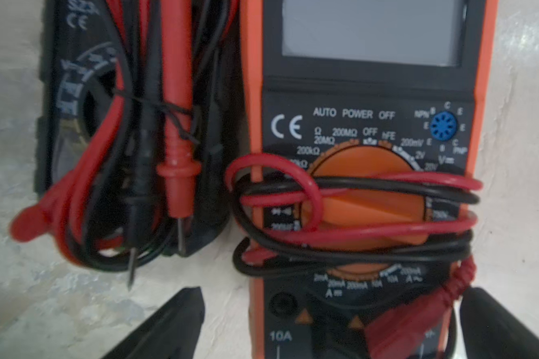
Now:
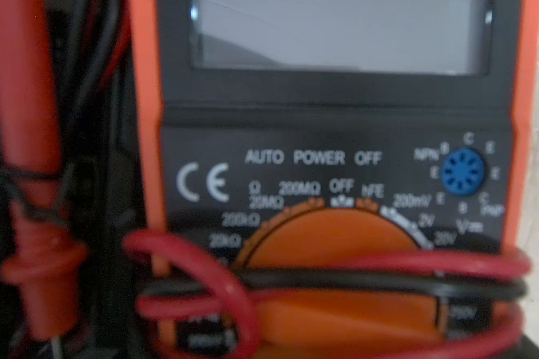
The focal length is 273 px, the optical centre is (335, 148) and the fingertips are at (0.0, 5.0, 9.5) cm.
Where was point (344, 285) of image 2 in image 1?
[371, 187]
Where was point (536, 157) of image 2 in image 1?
[499, 127]
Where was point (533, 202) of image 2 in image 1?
[496, 160]
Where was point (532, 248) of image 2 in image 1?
[493, 193]
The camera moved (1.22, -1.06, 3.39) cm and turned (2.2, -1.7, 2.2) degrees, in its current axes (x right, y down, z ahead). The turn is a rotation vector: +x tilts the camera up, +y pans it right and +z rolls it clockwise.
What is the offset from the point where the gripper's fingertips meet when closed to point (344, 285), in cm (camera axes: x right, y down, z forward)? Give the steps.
Match in image 1: (371, 187)
Lens distortion: small
With the camera's turn undone = (371, 187) rotated by (-2.2, 1.7, -2.2) degrees = (381, 196)
Disparity in y = 196 − 285 = -89 px
Pixels from centre = 196 − 148 = 48 px
Depth = (focal length × move down − pixels from centre × move ahead) ÷ disparity = (273 × (-1.06) − 48 × 3.39) ÷ (-89) = (-289.38 − 162.72) ÷ (-89) = -452.1 ÷ (-89) = 5.1 cm
Right of the camera ≈ 0.2 cm
Down from the camera ≈ 2.4 cm
Offset = (right, down, depth) − fingertips = (0.2, 2.4, 5.1) − (0.0, 5.0, 9.5) = (0.2, -2.6, -4.4) cm
If I closed now, would that point be between the fingertips? no
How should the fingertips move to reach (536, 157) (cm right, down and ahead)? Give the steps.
Match in image 1: (499, 127)
Lens distortion: small
With the camera's turn undone = (499, 127) rotated by (-2.2, 1.7, -2.2) degrees = (509, 131)
Disparity in x = 509 − 536 = -27 px
Pixels from centre = 509 − 335 = 174 px
Depth = (focal length × move right − pixels from centre × move ahead) ÷ disparity = (273 × 1.22 − 174 × 3.39) ÷ (-27) = (333.06 − 589.86) ÷ (-27) = -256.8 ÷ (-27) = 9.5 cm
Right of the camera = (x − centre x) × depth ÷ focal length = (536 − 335) × 9.5 ÷ 273 = 7.0 cm
Down from the camera = (y − centre y) × depth ÷ focal length = (157 − 148) × 9.5 ÷ 273 = 0.3 cm
Offset = (right, down, depth) − fingertips = (7.0, 0.3, 9.5) − (0.0, 5.0, 9.5) = (7.0, -4.7, 0.0) cm
If I closed now, would that point be between the fingertips? no
